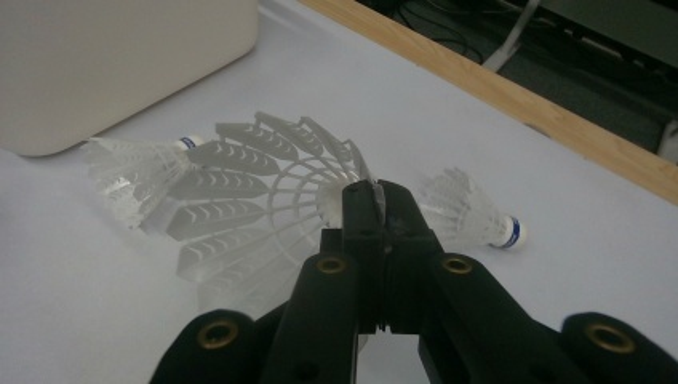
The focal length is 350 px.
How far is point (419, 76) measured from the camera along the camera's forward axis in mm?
389

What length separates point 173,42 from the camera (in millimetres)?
274

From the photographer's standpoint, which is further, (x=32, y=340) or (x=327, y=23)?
(x=327, y=23)

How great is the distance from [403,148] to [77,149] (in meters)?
0.272

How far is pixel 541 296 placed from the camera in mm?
261

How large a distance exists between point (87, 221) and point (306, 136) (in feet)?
0.611

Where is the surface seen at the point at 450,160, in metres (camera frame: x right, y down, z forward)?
(0.104, -0.028, 0.324)

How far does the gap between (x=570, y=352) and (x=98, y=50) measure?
0.293m

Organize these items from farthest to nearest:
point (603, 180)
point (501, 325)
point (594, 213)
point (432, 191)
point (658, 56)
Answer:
point (658, 56) > point (603, 180) > point (594, 213) > point (432, 191) > point (501, 325)

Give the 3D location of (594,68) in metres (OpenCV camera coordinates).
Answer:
(1.209, -0.582, 1.631)

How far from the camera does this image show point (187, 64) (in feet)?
0.986

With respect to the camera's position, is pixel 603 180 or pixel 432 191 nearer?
pixel 432 191

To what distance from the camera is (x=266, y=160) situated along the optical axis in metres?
0.165

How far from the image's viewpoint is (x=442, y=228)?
10.07 inches

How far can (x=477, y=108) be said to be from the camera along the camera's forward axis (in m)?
0.373

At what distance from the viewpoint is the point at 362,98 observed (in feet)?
1.166

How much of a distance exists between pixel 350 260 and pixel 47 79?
0.835 feet

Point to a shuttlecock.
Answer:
[264, 208]
